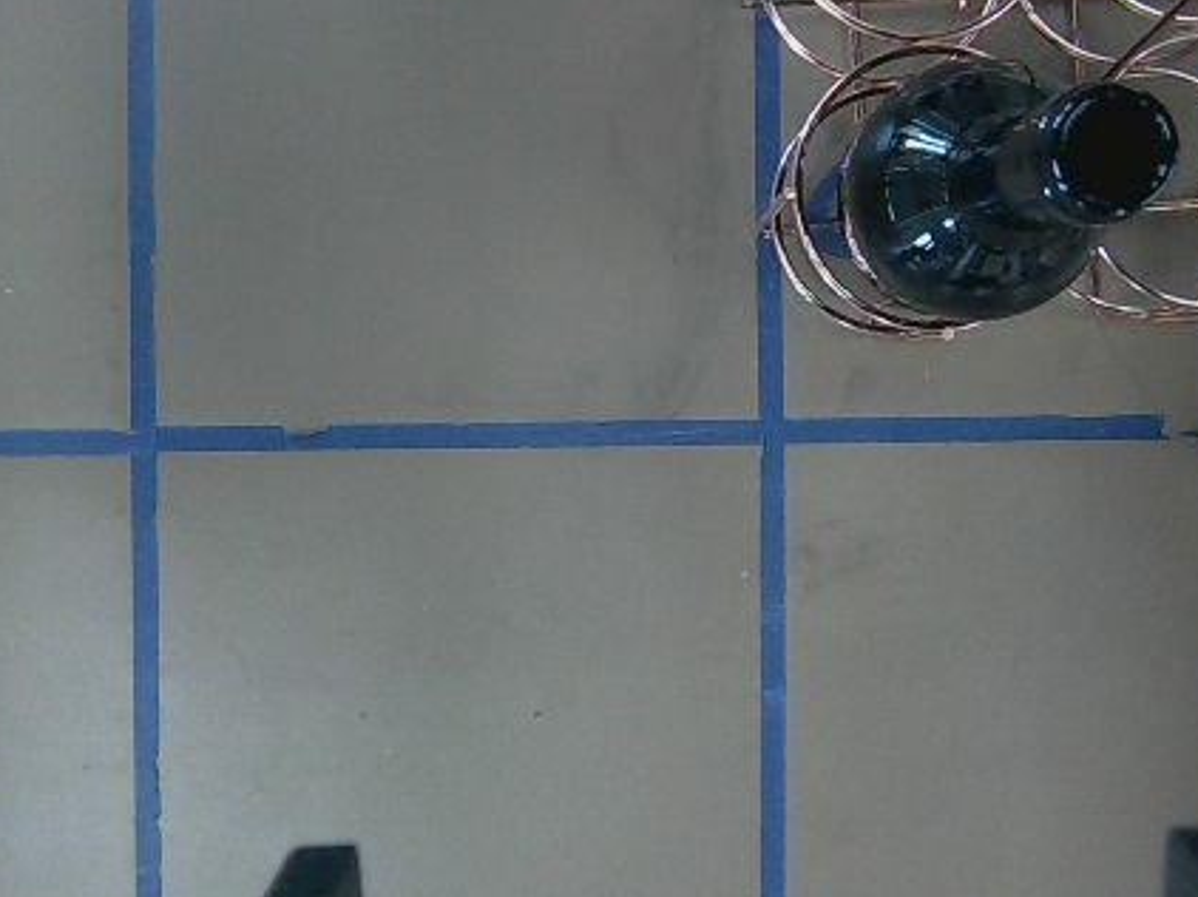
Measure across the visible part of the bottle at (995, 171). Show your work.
True size: about 6.6 cm
Edge pixels: (906, 85), (1086, 259)
Size in the image = sqrt((1086 - 906)^2 + (259 - 85)^2) = 250 px
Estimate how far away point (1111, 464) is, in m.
0.517
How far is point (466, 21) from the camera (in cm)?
51.0
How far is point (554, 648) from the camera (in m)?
0.515
